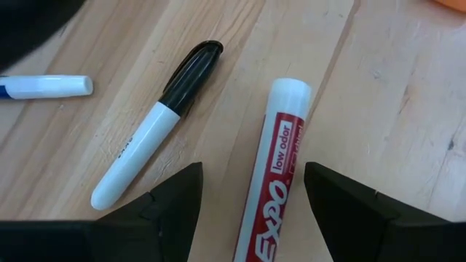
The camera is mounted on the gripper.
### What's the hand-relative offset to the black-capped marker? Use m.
Move 0.047 m to the left, 0.019 m up and 0.009 m back.

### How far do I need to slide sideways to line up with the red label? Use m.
0.007 m to the right, approximately.

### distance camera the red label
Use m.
About 0.090 m.

